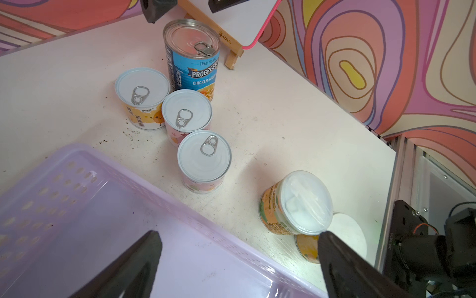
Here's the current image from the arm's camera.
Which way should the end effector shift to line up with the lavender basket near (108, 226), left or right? left
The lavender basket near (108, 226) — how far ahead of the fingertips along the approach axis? 8.7 centimetres
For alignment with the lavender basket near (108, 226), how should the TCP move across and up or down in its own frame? left: 17.1 centimetres, then down: 9.8 centimetres
